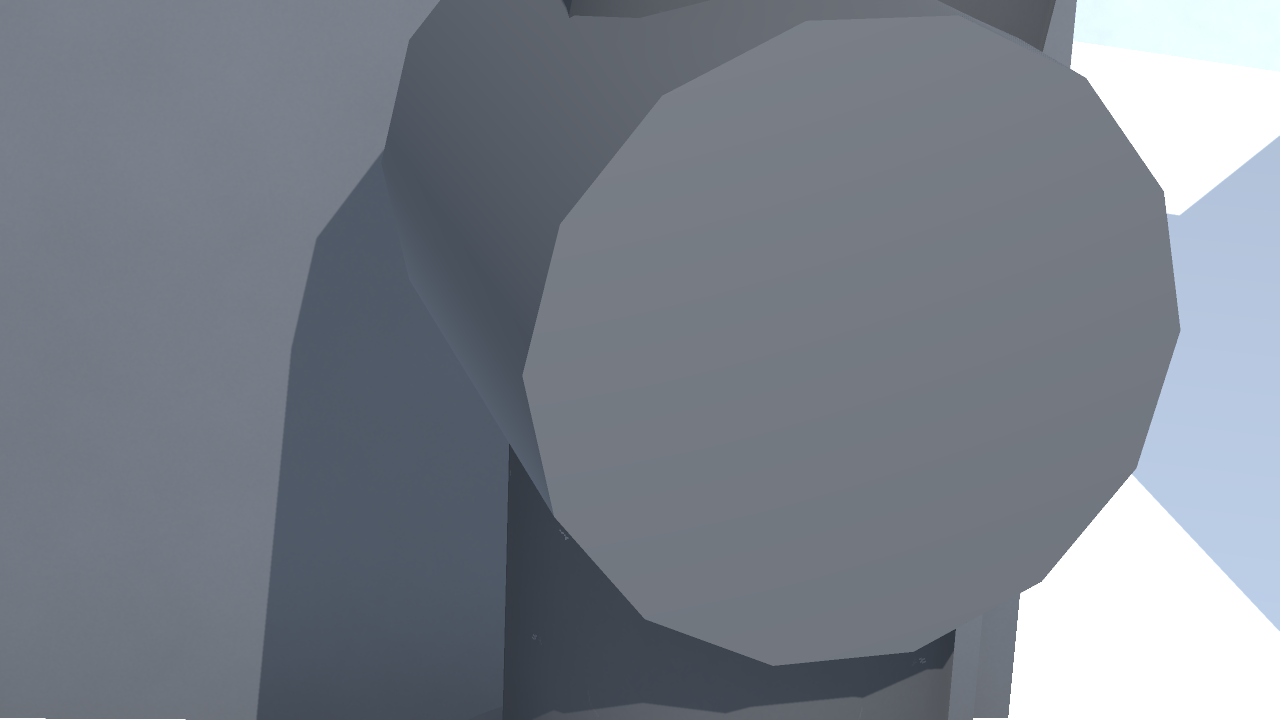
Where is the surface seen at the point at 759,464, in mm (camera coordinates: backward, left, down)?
(-388, -17, 15)

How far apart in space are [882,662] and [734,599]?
4.3 centimetres

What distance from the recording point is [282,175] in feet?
1.768

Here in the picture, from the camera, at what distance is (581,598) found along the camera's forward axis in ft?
1.395

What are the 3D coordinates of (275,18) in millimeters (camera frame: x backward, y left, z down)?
(-528, 71, -67)

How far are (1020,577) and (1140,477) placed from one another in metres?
0.332

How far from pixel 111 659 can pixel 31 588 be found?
2.3 centimetres

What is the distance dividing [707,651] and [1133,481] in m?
0.332

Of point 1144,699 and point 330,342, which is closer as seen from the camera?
point 330,342

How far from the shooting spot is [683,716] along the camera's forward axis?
0.423 meters

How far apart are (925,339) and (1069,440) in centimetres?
3.0

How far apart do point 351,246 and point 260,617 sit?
0.278 ft

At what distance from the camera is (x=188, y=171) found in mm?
538

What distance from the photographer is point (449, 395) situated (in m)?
0.557

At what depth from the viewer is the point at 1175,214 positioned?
3.168 ft

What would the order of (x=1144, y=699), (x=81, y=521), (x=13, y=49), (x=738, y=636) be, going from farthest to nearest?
1. (x=1144, y=699)
2. (x=81, y=521)
3. (x=13, y=49)
4. (x=738, y=636)

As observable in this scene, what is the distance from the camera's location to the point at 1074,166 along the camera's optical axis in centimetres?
38.5

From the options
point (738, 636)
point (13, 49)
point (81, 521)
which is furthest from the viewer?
point (81, 521)

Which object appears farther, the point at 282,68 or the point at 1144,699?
the point at 1144,699

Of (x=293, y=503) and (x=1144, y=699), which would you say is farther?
(x=1144, y=699)

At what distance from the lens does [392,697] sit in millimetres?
580

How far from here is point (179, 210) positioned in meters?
0.540

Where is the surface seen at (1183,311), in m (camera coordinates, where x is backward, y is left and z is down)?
(-0.864, -0.173, -0.015)
